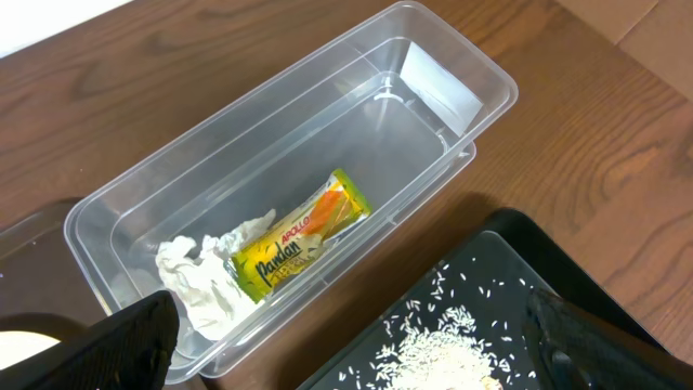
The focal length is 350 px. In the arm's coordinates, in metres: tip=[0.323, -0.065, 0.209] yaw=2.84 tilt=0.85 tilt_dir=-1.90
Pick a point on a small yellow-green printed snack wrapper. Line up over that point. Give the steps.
Small yellow-green printed snack wrapper: at (285, 250)
Where the gripper would land: (336, 342)
Gap right in the picture: about -0.044 m
Gap up in the picture: about 0.072 m
Picture right, in the arm's axes = (cos(yaw), sin(yaw)) = (cos(2.84), sin(2.84)) = (-0.955, 0.297)
Picture up, in the arm's axes = (-sin(yaw), cos(yaw)) = (-0.297, -0.955)
Move = gap right * picture right + gap up * picture up = -0.044 * (-0.955, 0.297) + 0.072 * (-0.297, -0.955) = (0.021, -0.082) m
New position = tip + move = (0.323, -0.065) + (0.021, -0.082) = (0.344, -0.147) m
Distance to move = sqrt(0.021^2 + (-0.082)^2) = 0.085 m
Already lined up (within 0.02 m)? 0.085 >= 0.02, so no
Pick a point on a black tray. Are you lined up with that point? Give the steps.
Black tray: at (511, 261)
Where the gripper would land: (336, 342)
Gap right in the picture: about 0.161 m
Gap up in the picture: about 0.070 m
Picture right, in the arm's axes = (cos(yaw), sin(yaw)) = (cos(2.84), sin(2.84)) = (-0.955, 0.297)
Picture up, in the arm's axes = (-sin(yaw), cos(yaw)) = (-0.297, -0.955)
Move = gap right * picture right + gap up * picture up = 0.161 * (-0.955, 0.297) + 0.070 * (-0.297, -0.955) = (-0.175, -0.019) m
New position = tip + move = (0.323, -0.065) + (-0.175, -0.019) = (0.148, -0.084) m
Distance to move = sqrt((-0.175)^2 + (-0.019)^2) = 0.176 m
Lined up (within 0.02 m)? 0.176 >= 0.02, so no
